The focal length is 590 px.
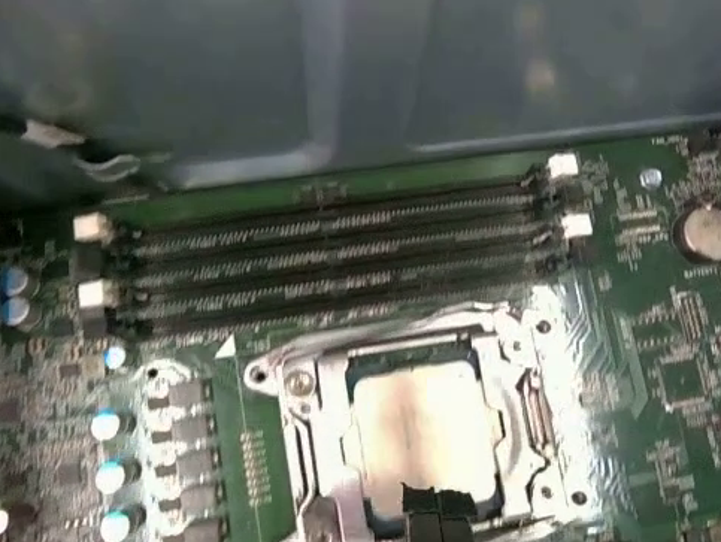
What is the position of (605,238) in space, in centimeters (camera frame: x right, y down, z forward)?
(8.7, -1.2, 20.6)

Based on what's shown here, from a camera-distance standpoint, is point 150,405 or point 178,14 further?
point 150,405

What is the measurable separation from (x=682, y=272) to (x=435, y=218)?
9.2 centimetres

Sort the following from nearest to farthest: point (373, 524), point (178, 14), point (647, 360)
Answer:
point (178, 14) → point (373, 524) → point (647, 360)

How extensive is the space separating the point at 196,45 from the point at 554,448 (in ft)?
0.506

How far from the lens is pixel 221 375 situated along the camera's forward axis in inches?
7.48

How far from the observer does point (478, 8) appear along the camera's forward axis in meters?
0.131

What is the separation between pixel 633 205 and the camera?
0.686 ft

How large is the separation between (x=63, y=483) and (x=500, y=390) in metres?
0.137

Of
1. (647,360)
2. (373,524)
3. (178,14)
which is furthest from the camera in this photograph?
(647,360)

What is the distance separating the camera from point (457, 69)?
0.508 feet

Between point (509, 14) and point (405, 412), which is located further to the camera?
point (405, 412)

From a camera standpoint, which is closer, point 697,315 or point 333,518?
point 333,518

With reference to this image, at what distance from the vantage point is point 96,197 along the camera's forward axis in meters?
0.197

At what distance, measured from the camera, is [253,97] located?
0.523ft

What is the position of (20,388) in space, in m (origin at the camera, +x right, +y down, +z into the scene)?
(-0.104, 0.036, 0.187)

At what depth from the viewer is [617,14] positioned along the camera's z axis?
14.0 cm

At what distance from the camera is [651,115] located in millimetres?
204

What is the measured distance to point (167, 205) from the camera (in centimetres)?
20.1

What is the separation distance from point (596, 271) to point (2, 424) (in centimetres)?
19.8

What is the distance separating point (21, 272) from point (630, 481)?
20.5 centimetres

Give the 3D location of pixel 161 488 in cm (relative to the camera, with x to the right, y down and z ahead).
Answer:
(-6.0, 6.6, 18.1)

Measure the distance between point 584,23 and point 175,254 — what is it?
13.7cm
